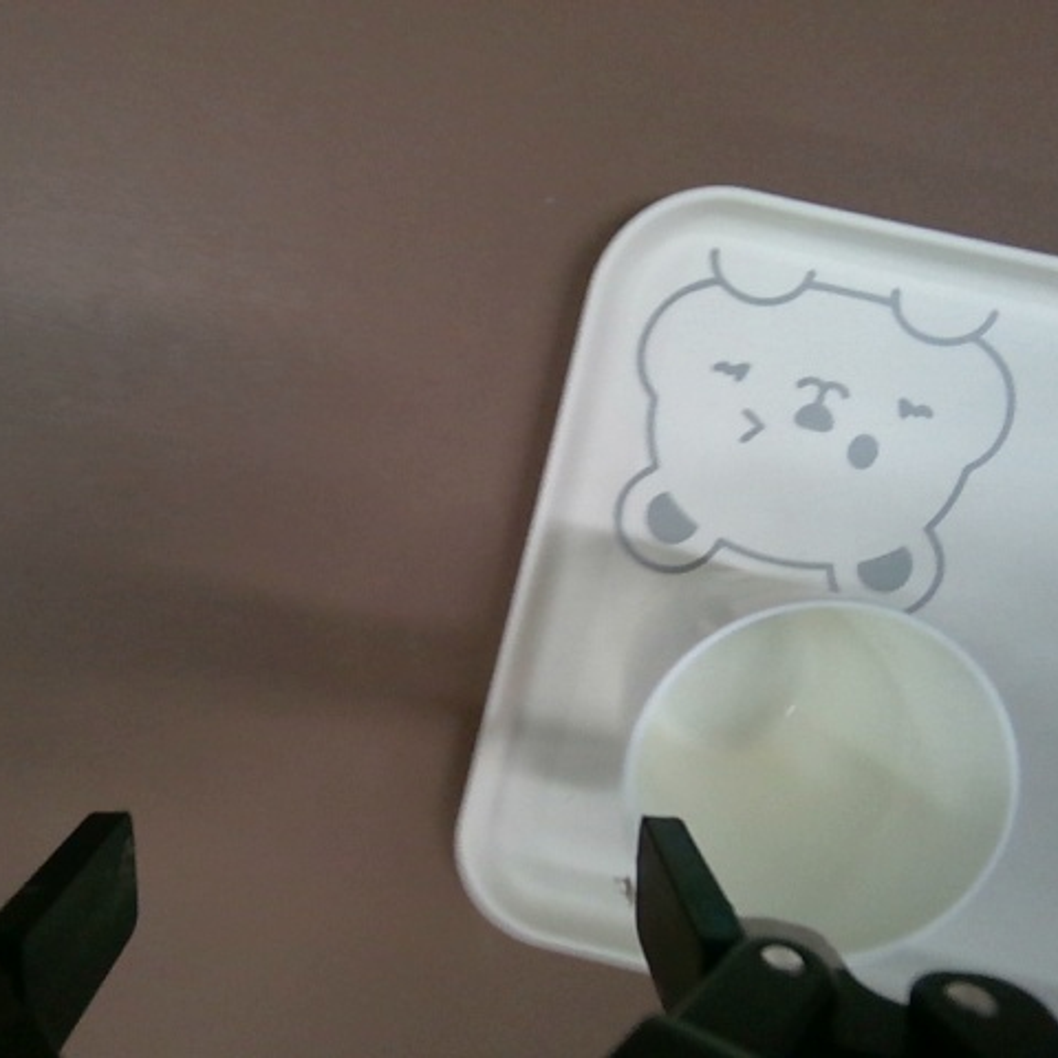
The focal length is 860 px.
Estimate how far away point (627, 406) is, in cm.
24.0
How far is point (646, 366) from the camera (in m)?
0.238
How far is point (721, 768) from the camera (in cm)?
25.2
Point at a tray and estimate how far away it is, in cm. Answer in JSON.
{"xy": [609, 400], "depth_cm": 24.0}
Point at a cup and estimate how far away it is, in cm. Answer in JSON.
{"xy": [823, 783], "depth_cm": 23.2}
